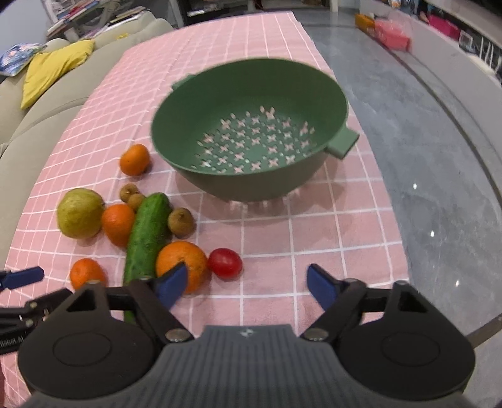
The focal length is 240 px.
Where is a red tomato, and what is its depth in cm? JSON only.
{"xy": [225, 262], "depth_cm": 19.2}
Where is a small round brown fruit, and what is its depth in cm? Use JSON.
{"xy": [129, 189], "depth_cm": 25.7}
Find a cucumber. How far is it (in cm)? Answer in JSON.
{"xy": [150, 234], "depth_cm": 20.7}
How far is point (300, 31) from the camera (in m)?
0.492
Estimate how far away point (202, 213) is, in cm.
24.8
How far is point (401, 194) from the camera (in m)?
0.664
